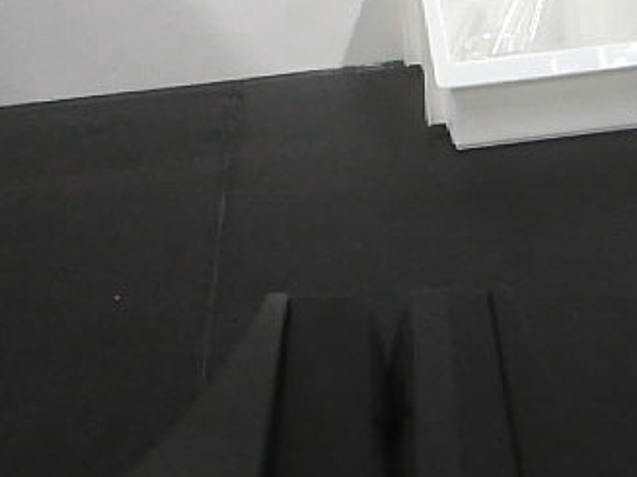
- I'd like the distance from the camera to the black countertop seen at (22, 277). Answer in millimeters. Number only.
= 551
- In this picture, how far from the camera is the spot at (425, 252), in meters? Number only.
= 0.522
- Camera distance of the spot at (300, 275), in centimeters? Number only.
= 51.8
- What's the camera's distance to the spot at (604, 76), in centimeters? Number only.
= 59.9
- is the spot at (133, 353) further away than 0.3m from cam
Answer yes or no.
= Yes
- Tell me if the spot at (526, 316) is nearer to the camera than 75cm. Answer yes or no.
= Yes
